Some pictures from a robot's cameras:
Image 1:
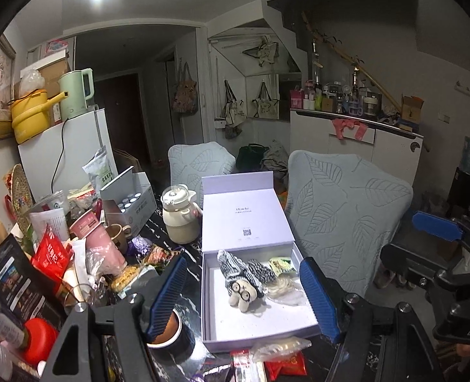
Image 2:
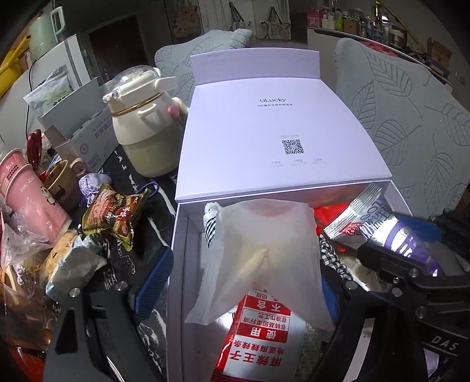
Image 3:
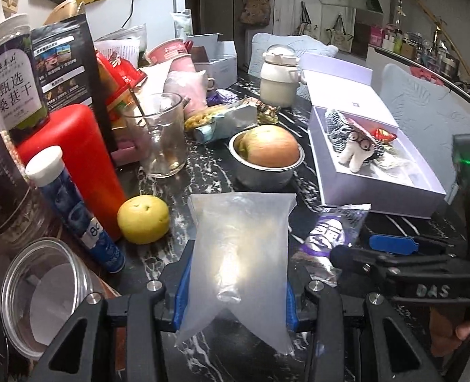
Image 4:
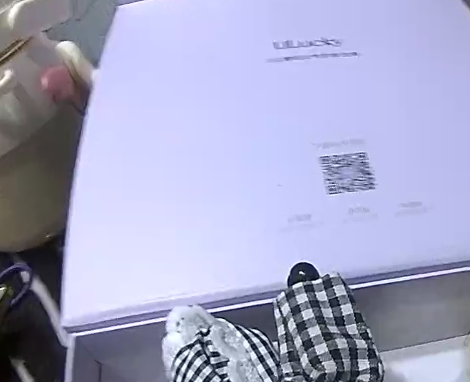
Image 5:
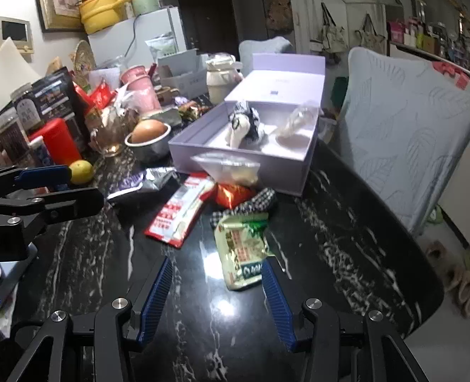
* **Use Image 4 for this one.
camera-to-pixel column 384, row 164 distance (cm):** 17.1
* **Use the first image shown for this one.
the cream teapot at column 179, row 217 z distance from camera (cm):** 50.3
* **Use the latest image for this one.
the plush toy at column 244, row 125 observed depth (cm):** 37.8
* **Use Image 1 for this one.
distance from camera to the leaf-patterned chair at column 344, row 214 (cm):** 57.0
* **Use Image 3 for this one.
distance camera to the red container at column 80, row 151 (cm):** 14.3
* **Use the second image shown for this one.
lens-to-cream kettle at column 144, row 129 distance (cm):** 19.0
